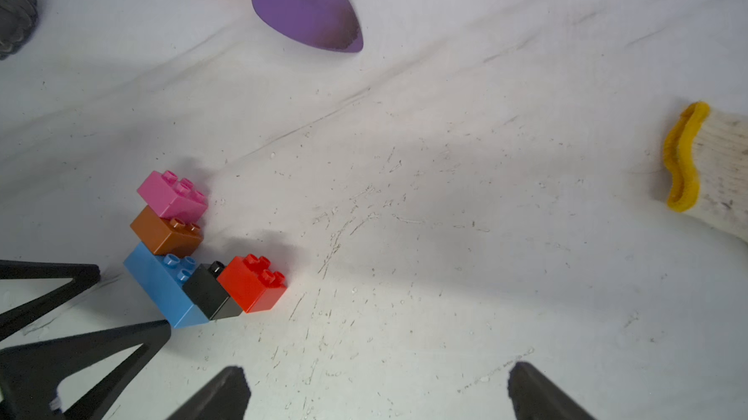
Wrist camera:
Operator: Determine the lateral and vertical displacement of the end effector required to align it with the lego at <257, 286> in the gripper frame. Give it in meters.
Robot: Move the gripper 0.076 meters left and 0.029 meters down.
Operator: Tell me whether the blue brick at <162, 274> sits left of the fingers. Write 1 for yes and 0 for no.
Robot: 1
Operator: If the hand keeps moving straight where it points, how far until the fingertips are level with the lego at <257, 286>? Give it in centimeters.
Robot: It's 8.2 centimeters.
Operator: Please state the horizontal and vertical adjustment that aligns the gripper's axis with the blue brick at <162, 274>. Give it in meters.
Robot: Shift 0.146 meters left and 0.030 meters down.
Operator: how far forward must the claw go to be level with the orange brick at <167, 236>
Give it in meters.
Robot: Roughly 0.109 meters.
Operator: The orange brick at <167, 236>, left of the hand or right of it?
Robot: Easy: left.
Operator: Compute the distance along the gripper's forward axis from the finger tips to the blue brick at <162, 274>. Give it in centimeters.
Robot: Approx. 9.4 centimeters.
